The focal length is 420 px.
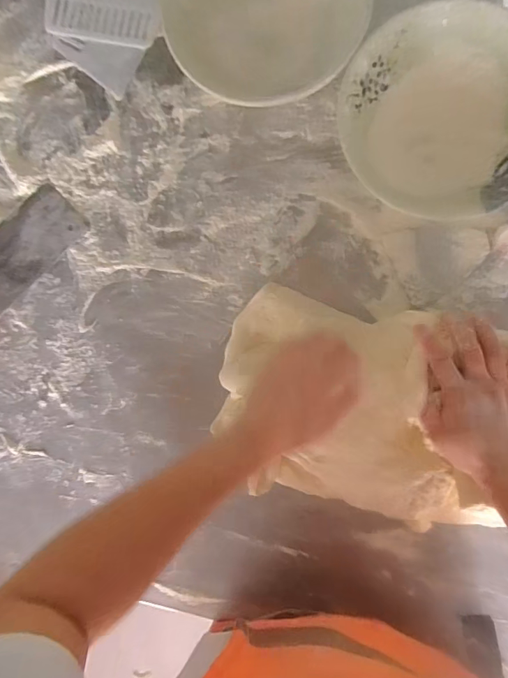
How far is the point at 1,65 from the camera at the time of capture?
0.580m

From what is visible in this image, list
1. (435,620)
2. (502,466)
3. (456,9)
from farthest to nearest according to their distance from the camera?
(435,620) → (456,9) → (502,466)

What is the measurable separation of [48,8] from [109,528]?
63.7 centimetres

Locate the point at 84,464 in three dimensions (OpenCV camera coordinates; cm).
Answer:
(-21.5, 16.1, 55.2)

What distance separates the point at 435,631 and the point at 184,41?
0.740 meters

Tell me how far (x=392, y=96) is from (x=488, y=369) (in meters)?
0.319

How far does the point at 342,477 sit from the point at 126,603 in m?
0.238

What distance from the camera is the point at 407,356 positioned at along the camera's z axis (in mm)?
430

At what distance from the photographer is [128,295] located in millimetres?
551

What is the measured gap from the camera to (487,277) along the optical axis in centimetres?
48.5

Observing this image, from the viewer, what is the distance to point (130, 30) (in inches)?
21.87

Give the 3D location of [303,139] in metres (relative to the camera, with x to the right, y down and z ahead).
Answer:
(0.062, -0.245, 0.520)

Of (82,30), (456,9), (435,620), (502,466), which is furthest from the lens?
(82,30)

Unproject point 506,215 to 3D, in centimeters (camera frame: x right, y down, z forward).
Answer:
(29.6, -14.5, 47.8)

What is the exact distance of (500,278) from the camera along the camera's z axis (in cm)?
48.3

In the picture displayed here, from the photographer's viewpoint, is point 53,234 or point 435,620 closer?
point 435,620

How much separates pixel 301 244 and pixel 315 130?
5.44 inches

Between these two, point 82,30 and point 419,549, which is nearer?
point 419,549

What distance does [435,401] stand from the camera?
392 mm

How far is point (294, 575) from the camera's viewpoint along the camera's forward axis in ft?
1.677

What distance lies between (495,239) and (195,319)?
36.9cm

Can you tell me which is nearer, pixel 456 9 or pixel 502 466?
pixel 502 466

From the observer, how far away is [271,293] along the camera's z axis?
0.498 meters
